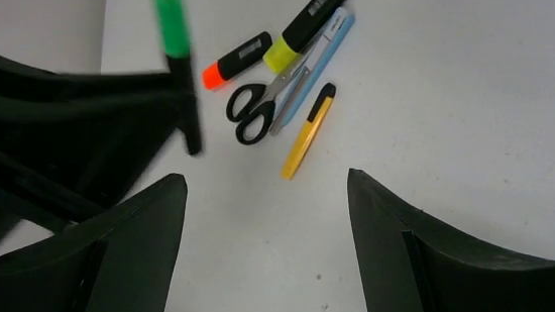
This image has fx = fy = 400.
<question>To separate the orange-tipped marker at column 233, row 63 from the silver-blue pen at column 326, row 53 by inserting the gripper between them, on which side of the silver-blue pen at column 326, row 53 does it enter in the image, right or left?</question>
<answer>left</answer>
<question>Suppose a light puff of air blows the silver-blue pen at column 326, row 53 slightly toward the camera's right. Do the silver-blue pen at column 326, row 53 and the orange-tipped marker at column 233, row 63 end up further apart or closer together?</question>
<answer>further apart</answer>
